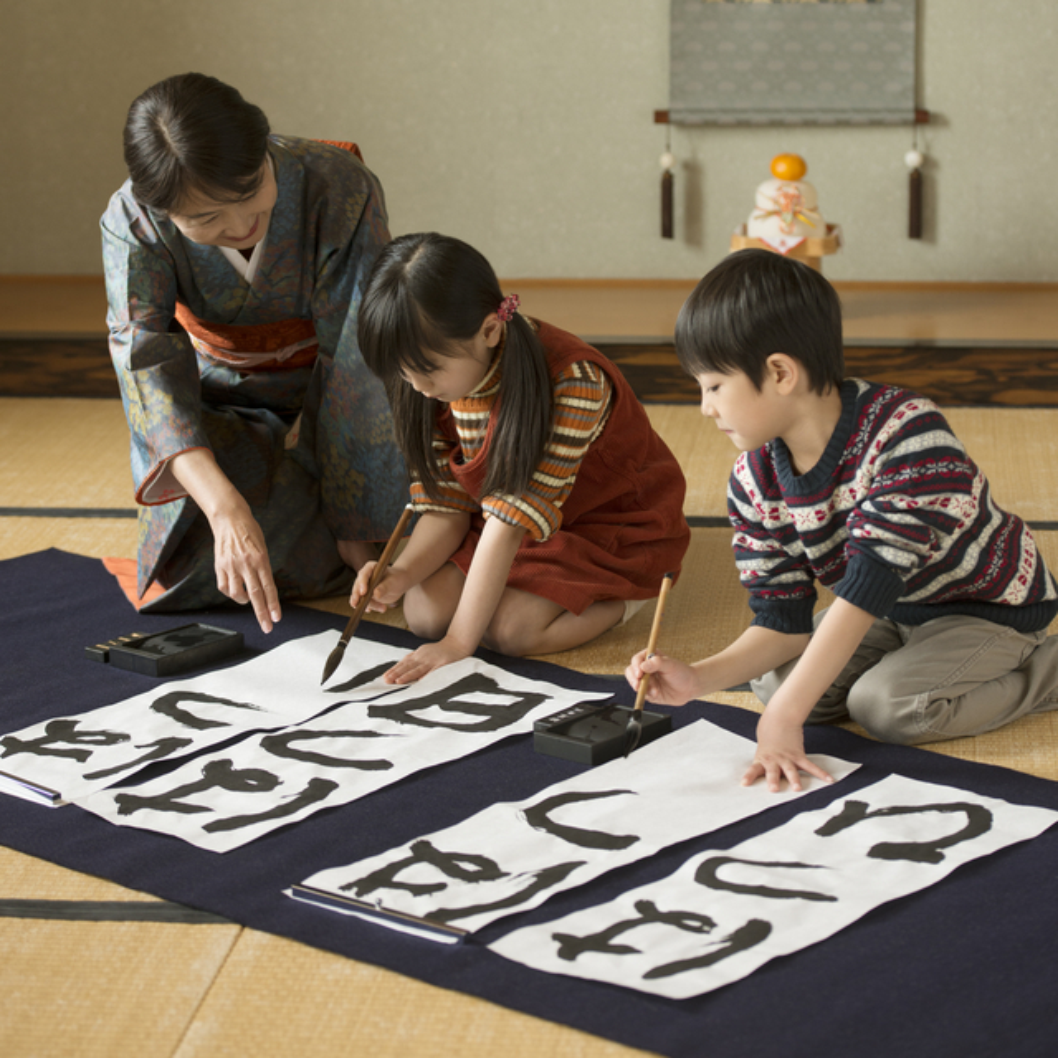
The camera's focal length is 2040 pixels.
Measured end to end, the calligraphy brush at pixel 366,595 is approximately 0.25m.
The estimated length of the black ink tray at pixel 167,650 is 0.21m.
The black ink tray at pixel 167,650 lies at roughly 2.66m from the camera.
